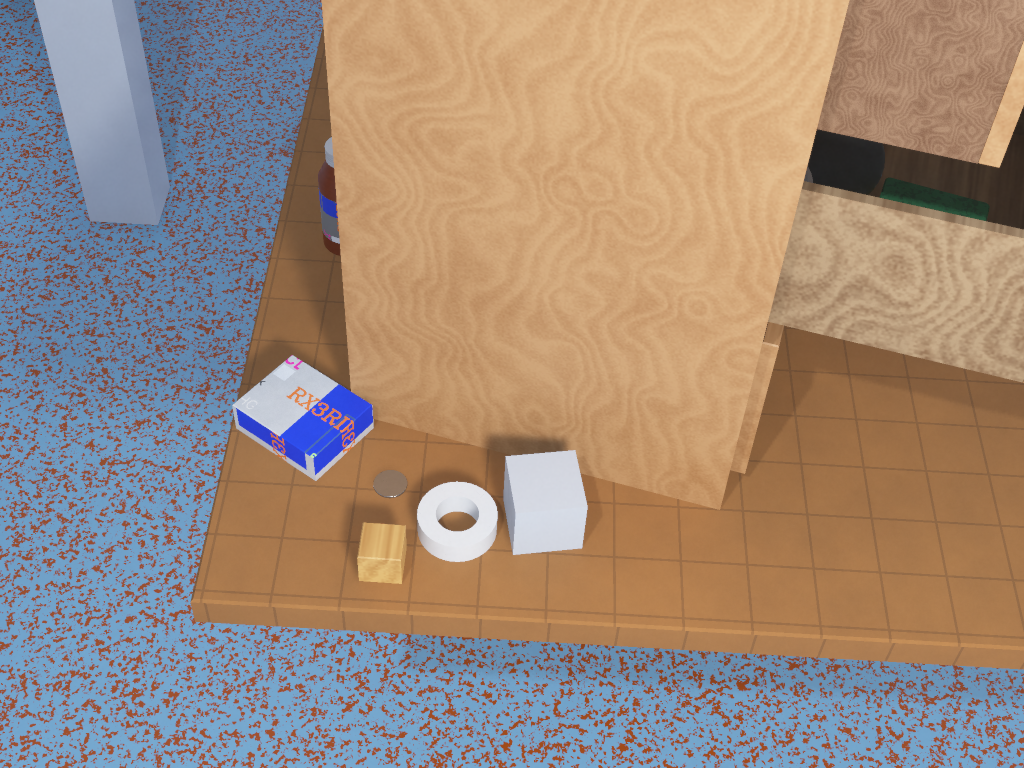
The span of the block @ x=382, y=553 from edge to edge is 3.3 cm.
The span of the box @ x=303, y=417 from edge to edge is 8.8 cm.
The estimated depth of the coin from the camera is 105.9 cm.
